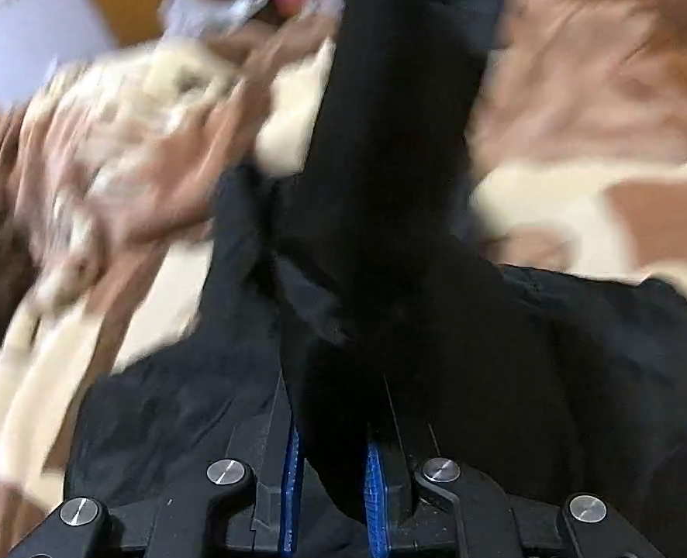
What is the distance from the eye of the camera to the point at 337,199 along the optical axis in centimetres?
8.6

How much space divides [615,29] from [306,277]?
67.0cm

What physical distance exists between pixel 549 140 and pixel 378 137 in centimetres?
46.6

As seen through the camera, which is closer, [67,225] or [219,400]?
[219,400]

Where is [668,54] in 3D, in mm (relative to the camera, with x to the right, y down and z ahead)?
(419, -280, 455)

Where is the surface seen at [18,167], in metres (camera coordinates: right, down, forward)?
(-0.663, -0.222, 0.793)

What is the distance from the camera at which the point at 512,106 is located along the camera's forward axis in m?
0.536

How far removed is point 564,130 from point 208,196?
471 mm

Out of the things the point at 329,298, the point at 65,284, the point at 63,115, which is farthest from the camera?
the point at 63,115

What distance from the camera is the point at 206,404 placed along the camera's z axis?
372 mm

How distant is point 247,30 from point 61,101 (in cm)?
49.1

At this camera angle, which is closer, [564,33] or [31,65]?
[564,33]

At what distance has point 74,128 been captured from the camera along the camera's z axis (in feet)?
2.274

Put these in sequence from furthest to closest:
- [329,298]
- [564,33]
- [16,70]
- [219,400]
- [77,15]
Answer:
[77,15] → [16,70] → [564,33] → [219,400] → [329,298]

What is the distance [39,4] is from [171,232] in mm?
1961

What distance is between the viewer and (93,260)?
66.4 centimetres

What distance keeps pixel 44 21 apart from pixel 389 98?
2425 mm

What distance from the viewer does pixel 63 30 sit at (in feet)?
5.871

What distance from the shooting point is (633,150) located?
408 mm

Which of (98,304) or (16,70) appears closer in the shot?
(98,304)

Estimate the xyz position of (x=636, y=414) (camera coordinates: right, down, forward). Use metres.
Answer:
(0.147, 0.069, 0.200)

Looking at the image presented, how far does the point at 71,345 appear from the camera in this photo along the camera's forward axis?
572mm

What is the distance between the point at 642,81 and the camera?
0.462 m
